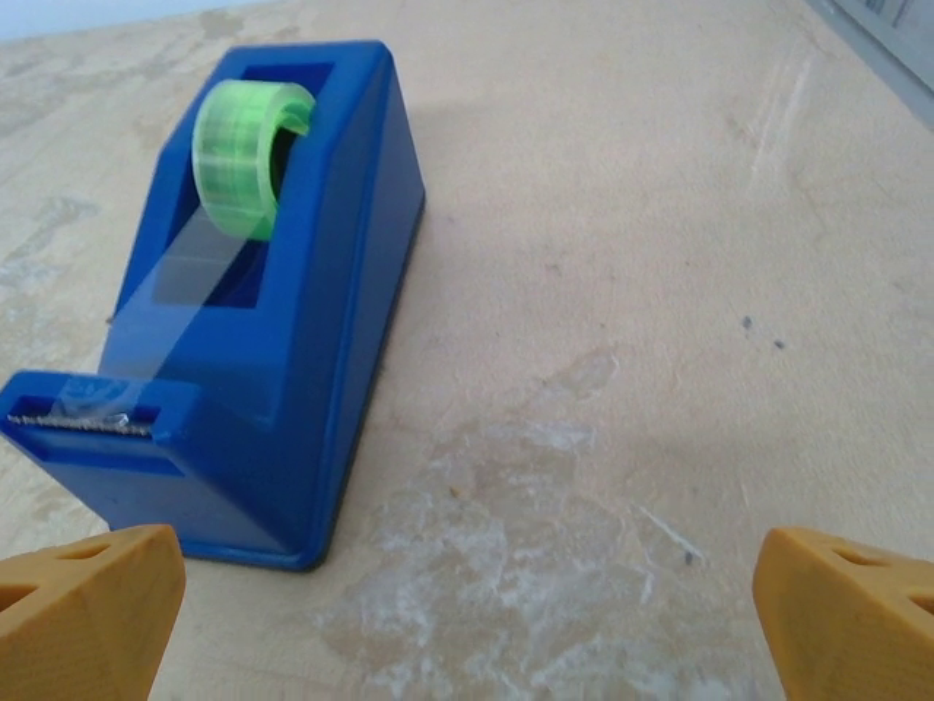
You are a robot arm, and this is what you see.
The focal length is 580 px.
(1) If the gripper slid straight sideways into the blue plastic tape dispenser @ (215, 424), which side of the blue plastic tape dispenser @ (215, 424), as the camera sees it, would take the hit, left or right?
A) right
B) left
Solution: A
(2) Pick true or false: in the wrist camera view, the gripper is to the right of the blue plastic tape dispenser @ (215, 424).
A) false
B) true
Solution: B
